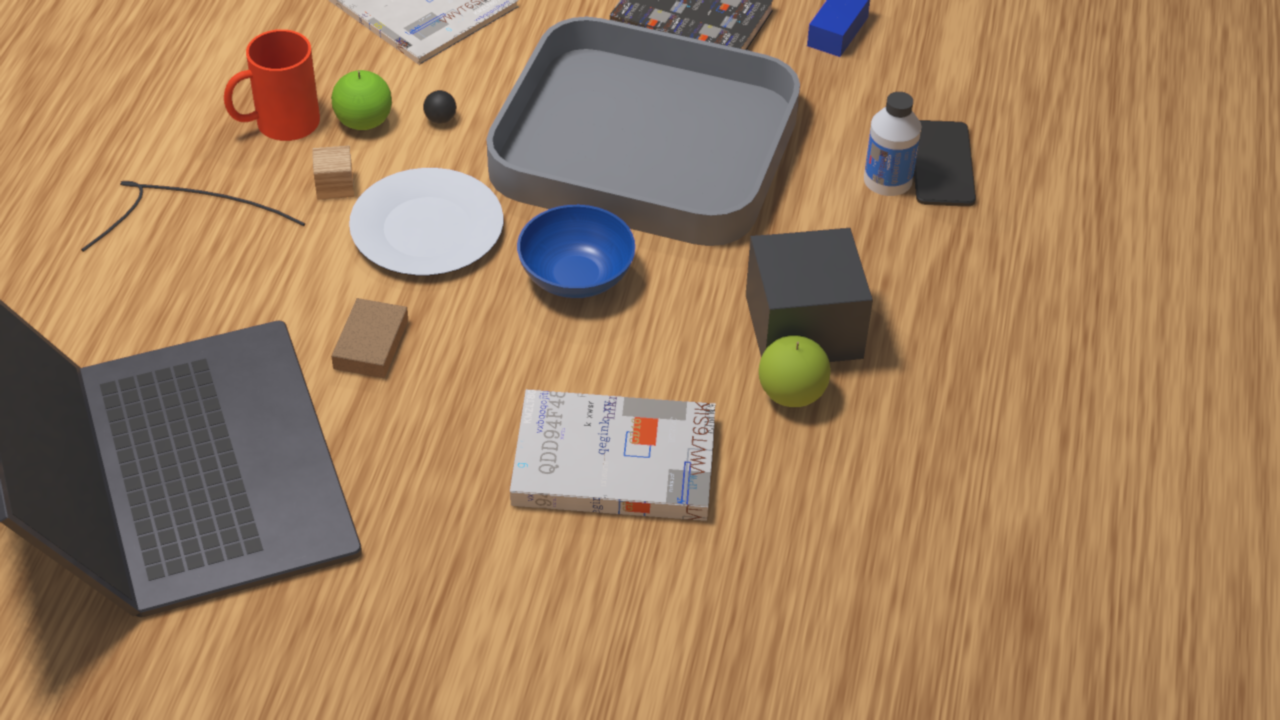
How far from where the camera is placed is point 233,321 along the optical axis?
2.156 m

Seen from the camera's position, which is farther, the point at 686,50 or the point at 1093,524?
the point at 686,50

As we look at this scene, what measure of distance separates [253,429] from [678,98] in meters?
0.692

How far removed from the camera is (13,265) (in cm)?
220.5

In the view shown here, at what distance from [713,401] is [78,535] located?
0.653 metres

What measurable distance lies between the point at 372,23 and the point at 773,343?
737 millimetres

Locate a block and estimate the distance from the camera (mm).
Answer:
(837,25), 2462 mm

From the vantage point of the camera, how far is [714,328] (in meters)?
2.165

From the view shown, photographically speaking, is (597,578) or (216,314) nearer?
(597,578)

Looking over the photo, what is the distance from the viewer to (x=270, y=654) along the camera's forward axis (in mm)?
1874

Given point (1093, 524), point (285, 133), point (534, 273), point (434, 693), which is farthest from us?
point (285, 133)

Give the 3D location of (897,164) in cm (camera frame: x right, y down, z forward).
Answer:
(29.1, -22.1, 227.4)

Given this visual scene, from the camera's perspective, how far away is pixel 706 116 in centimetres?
239.1

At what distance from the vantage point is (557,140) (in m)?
2.357

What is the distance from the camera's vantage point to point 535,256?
7.254 feet

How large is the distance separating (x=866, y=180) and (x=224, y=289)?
0.737 metres

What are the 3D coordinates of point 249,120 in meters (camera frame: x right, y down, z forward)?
(-0.454, -0.278, 2.336)

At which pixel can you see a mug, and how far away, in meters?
(279,86), 2.289 meters

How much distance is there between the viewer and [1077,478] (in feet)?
6.681
